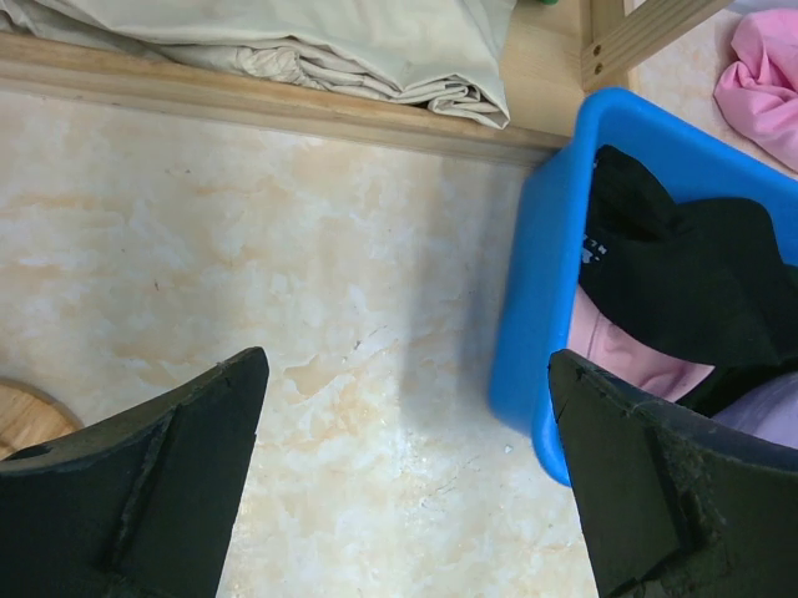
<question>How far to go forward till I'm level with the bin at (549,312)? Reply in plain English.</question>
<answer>That'd be 13 cm.</answer>
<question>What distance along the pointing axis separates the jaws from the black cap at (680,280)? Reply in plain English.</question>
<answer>Approximately 19 cm.</answer>
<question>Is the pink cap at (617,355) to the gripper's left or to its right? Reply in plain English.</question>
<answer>For the pink cap at (617,355), it's right.</answer>
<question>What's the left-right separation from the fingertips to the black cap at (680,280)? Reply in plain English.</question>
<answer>22 cm right or so.</answer>
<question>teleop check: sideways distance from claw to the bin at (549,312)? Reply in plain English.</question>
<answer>Should be 10 cm right.</answer>
